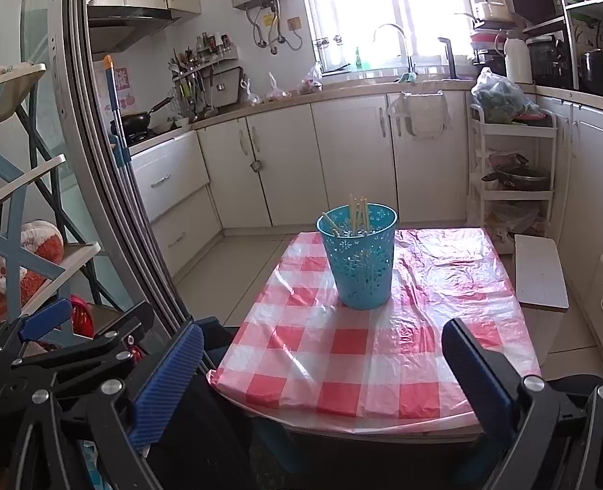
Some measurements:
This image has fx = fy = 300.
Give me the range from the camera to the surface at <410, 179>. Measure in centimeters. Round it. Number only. 135
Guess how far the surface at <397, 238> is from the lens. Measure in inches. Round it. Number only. 27
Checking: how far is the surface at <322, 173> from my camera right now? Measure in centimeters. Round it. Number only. 149
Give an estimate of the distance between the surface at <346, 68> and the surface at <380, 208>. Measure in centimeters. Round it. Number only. 159
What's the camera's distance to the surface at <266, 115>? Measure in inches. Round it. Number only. 56
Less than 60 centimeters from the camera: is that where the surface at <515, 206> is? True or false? False.
